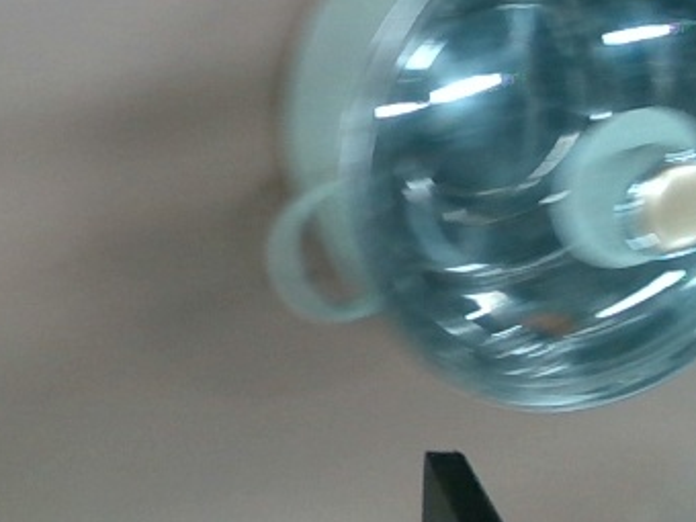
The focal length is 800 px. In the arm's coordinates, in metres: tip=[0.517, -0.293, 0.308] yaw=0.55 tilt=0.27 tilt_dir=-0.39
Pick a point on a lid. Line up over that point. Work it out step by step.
Lid: pixel (584, 160)
Where the gripper would land: (135, 119)
Gap right in the image ≈ 0.178 m
Gap up in the image ≈ 0.011 m (as if seen from straight overhead; perspective puts the point's pixel below the landing spot)
Image right, in the arm's axes = (cos(yaw), sin(yaw)) = (cos(0.55), sin(0.55)) = (0.853, 0.523)
Image up, in the arm's axes = (-sin(yaw), cos(yaw)) = (-0.523, 0.853)
Move = gap right × image right + gap up × image up = 0.178 × (0.853, 0.523) + 0.011 × (-0.523, 0.853) = (0.146, 0.102) m
Goal = tip + move = (0.517, -0.293) + (0.146, 0.102) = (0.663, -0.191) m
Distance to move = √(0.146² + 0.102²) = 0.178 m
Lined up to begin with (within 0.02 m)? 0.178 ≥ 0.02, so no
